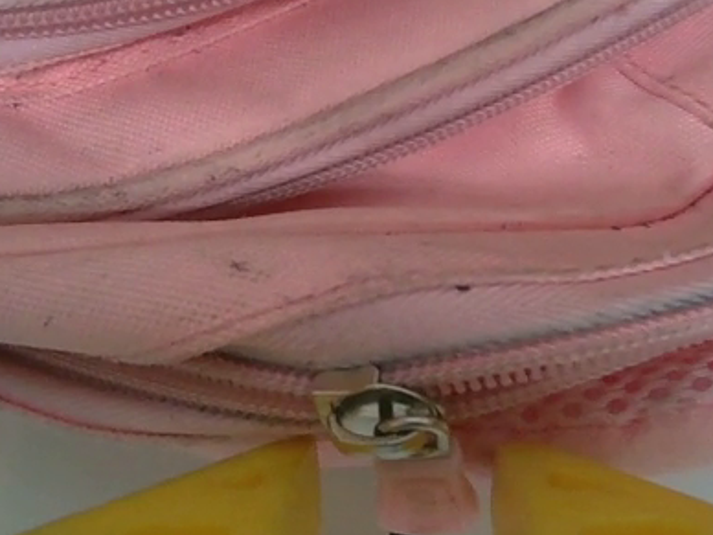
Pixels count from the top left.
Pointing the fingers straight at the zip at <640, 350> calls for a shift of 2.8 cm right and 1.8 cm up.
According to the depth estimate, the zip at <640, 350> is 8.7 cm from the camera.
